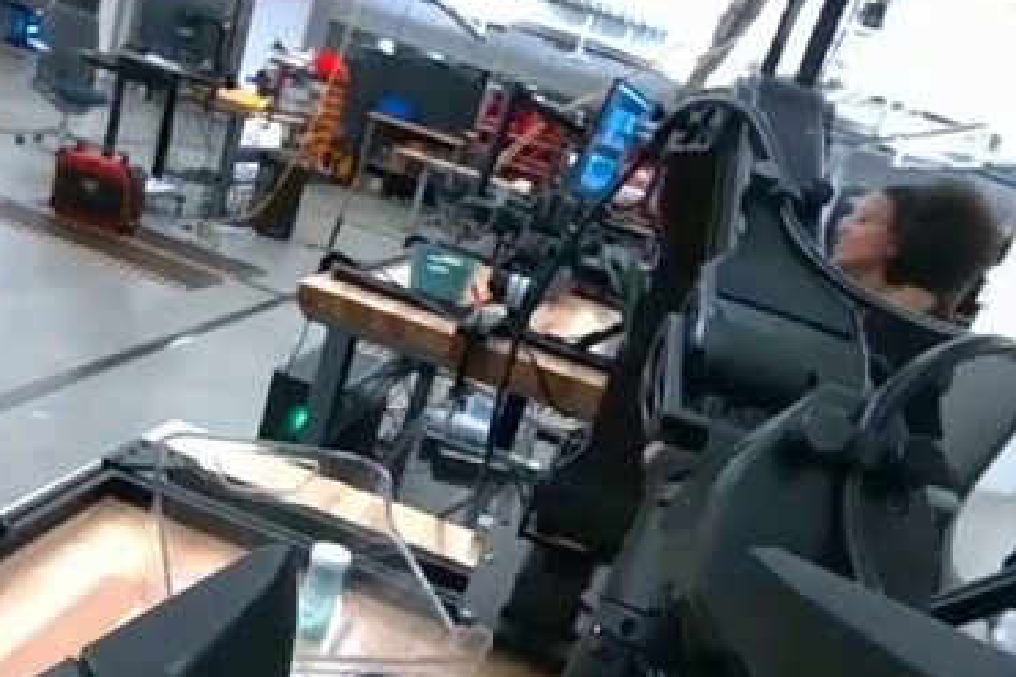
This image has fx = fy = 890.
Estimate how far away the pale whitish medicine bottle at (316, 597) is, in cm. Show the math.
Actual span: about 7.1 cm
Opposite edges: (304, 639), (334, 542)
Span in the image = sqrt((334 - 304)^2 + (639 - 542)^2) = 102 px
Depth = focal length * actual span / span in the image = 890 * 7.1 / 102 = 62.0 cm
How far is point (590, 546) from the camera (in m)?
0.657
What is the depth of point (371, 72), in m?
5.068
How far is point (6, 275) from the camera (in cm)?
388.4
